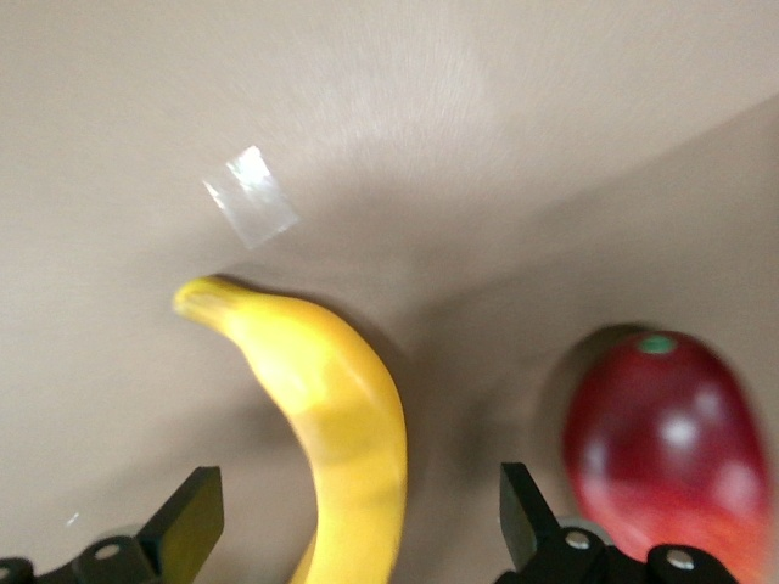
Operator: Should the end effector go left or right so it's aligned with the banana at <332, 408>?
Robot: left
